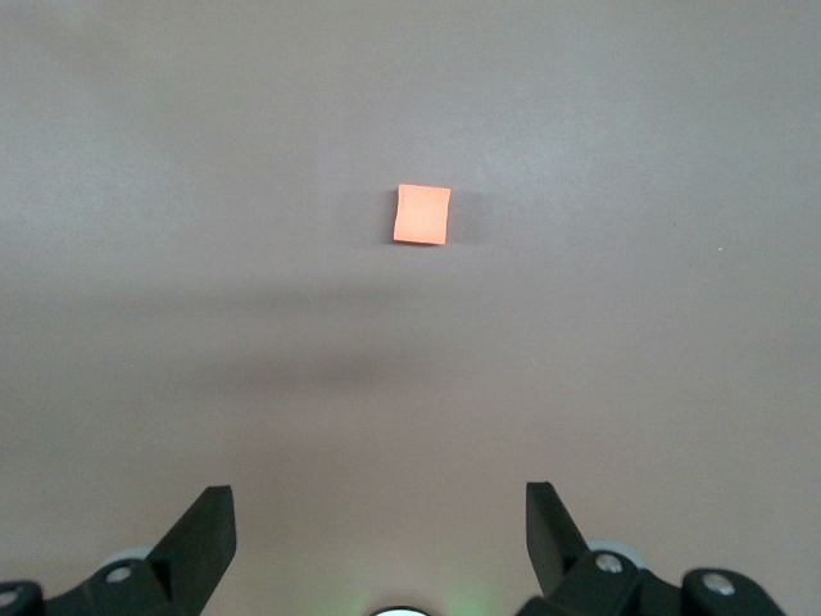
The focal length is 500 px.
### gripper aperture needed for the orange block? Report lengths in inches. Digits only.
2.2

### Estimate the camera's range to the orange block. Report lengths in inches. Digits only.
22.4

